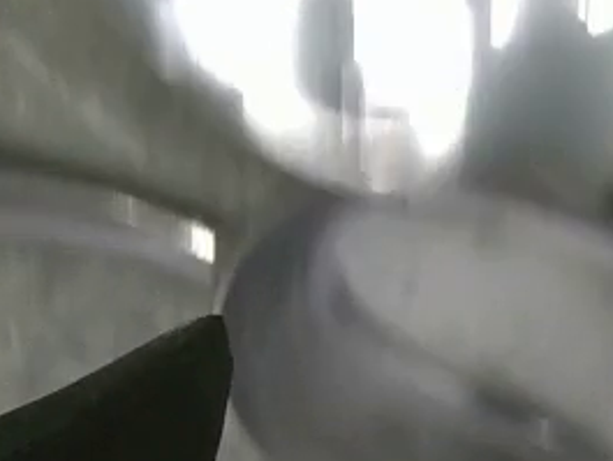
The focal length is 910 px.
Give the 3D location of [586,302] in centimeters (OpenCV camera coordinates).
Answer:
(6.4, 1.7, 20.2)

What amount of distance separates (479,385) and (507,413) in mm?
10

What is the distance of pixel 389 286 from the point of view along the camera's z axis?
0.210 meters

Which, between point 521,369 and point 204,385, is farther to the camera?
point 521,369

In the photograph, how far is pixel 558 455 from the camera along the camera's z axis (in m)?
0.218

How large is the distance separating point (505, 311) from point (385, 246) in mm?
32

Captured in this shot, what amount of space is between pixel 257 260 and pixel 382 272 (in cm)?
3.6

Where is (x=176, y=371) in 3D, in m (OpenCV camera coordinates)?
(-0.018, 0.020, 0.133)

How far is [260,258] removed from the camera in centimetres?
18.7

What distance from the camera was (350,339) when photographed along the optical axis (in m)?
0.217

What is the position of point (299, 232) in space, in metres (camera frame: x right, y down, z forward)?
(-0.001, 0.001, 0.209)

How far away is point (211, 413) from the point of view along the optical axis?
0.149m

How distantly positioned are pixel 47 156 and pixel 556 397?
13.0 centimetres

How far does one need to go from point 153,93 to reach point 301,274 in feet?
0.169

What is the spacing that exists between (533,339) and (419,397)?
32 millimetres

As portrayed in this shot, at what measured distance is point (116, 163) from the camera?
21.3cm

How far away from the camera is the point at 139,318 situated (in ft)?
0.743

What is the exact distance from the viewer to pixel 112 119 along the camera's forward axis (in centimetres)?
21.0

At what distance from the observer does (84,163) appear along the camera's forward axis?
21.5 cm
